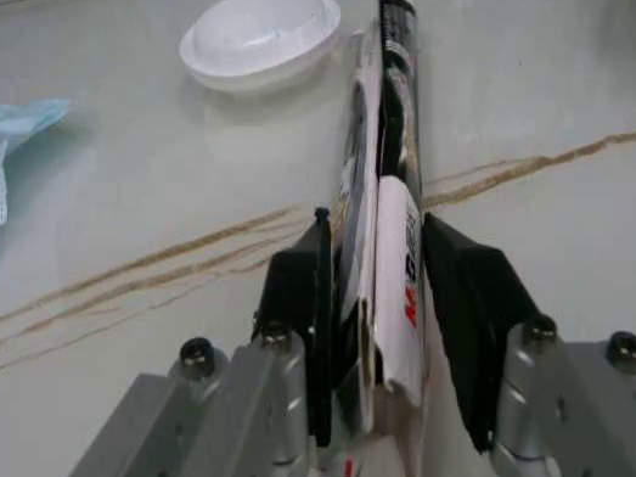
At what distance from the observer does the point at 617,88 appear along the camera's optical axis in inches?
6.39

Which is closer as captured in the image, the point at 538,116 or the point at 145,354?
the point at 145,354

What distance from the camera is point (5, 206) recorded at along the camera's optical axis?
19.0 cm

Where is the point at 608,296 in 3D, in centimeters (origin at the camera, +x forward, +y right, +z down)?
(11.0, 8.6, 1.3)

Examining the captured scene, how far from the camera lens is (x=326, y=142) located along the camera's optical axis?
6.86 inches

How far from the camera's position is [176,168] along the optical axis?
0.18 metres

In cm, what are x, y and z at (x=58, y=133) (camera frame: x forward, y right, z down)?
(22.1, -14.1, -4.3)

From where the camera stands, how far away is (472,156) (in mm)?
154

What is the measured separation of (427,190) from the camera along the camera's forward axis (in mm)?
149

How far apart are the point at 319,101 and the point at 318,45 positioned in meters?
0.03

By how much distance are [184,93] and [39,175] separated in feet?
0.25

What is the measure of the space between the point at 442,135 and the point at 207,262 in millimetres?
103

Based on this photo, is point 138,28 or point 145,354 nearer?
point 145,354

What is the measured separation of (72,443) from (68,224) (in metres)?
0.09

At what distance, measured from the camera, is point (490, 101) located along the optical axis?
0.17 meters

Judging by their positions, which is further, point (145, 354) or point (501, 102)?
point (501, 102)

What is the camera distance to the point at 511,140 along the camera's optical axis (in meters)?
0.16
